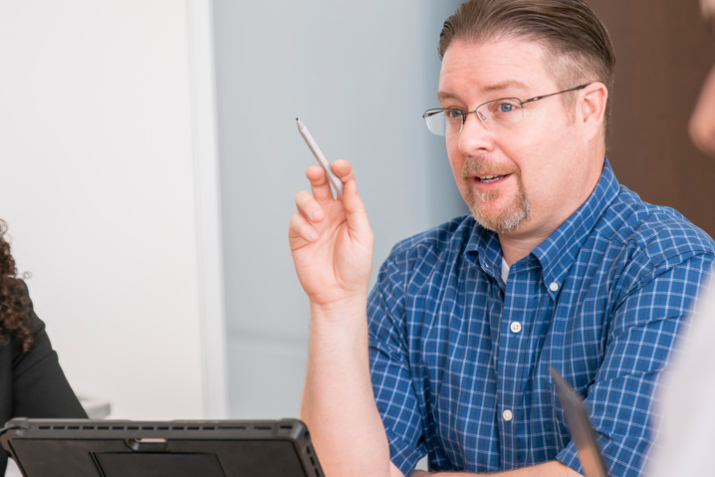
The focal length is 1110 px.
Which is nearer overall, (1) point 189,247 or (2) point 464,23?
(2) point 464,23

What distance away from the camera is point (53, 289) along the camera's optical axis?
3.04 m

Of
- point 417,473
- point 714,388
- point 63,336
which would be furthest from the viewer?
point 63,336

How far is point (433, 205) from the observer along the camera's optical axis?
333 cm

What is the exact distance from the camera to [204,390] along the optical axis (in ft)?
10.5

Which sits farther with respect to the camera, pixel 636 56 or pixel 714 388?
pixel 636 56

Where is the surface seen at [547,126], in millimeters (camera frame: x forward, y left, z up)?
(2041, -349, 205)

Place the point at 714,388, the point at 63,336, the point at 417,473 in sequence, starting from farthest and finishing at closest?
the point at 63,336 > the point at 417,473 > the point at 714,388

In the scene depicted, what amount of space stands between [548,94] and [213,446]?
106cm

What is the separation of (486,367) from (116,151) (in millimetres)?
1506

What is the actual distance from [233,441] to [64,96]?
6.52 ft

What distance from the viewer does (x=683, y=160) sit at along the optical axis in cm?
333

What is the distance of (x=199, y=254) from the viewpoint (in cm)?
317

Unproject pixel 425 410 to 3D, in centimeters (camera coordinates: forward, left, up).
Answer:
(206, -13, -32)

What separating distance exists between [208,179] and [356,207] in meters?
1.36

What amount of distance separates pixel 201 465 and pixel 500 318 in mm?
813

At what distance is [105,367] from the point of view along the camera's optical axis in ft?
10.1

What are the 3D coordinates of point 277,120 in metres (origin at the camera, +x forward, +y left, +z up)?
(3.21, 0.23, 0.34)

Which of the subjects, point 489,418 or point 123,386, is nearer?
point 489,418

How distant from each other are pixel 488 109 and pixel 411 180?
49.8 inches

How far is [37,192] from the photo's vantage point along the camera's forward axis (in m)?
3.02

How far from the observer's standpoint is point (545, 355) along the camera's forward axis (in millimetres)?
1912

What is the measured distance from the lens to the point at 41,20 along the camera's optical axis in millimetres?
3008
